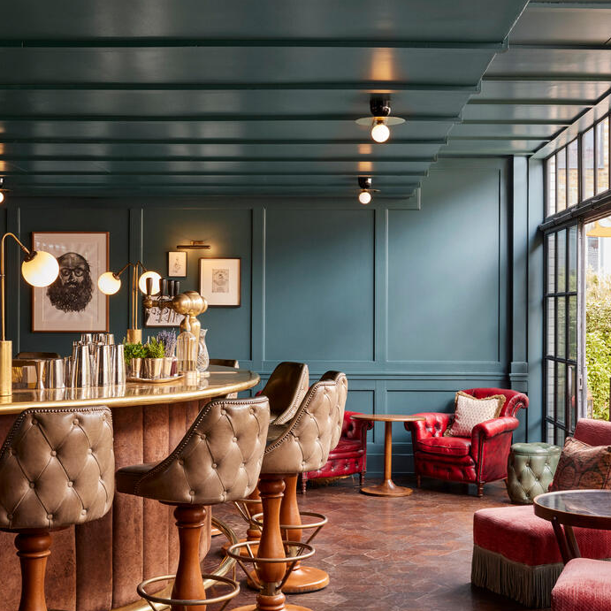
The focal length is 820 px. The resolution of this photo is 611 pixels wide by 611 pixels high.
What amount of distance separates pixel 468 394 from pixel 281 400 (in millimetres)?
3834

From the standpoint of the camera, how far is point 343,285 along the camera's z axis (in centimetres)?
917

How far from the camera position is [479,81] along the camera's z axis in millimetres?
4912

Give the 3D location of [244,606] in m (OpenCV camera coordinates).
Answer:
(-0.34, 1.66, 4.55)

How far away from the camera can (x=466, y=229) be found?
9.12 m

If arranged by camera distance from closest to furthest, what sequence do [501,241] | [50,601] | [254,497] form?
[50,601], [254,497], [501,241]

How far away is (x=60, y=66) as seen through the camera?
15.1 ft

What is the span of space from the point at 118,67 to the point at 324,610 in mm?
3254

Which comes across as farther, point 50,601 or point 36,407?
point 50,601

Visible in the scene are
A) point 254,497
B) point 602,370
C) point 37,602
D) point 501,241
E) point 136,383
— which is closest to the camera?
point 37,602

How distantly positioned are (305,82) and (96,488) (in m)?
2.95

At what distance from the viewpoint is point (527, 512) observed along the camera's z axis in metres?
5.02

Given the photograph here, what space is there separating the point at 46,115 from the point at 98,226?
357 cm

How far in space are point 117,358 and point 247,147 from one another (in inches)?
121

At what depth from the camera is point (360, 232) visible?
917 centimetres

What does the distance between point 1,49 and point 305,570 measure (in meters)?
3.52

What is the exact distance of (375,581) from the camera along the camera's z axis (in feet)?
16.9

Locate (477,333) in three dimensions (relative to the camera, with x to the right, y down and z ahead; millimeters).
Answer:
(1893, 312, 9077)

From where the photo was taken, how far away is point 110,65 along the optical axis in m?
4.59

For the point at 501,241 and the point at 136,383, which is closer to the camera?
the point at 136,383

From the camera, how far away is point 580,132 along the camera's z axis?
299 inches

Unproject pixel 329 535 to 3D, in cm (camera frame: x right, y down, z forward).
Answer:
(18, 177, 633)
